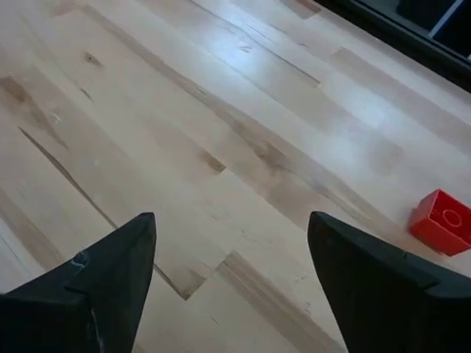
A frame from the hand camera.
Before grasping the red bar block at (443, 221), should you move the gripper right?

Yes

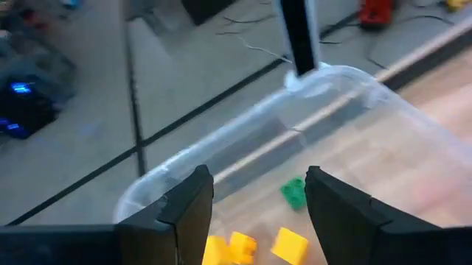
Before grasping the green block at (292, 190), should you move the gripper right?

Yes

